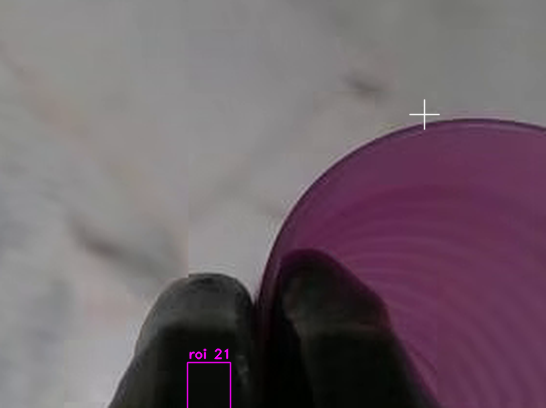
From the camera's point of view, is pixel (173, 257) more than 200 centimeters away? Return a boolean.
false
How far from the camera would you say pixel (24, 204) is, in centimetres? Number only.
70.7
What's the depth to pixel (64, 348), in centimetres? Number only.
69.0
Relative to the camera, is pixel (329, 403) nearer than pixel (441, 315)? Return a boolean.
true
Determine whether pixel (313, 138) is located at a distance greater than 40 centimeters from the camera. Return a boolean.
true
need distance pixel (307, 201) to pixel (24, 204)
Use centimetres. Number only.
63.1
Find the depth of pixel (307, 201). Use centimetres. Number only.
12.1
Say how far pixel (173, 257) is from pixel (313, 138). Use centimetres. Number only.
16.0
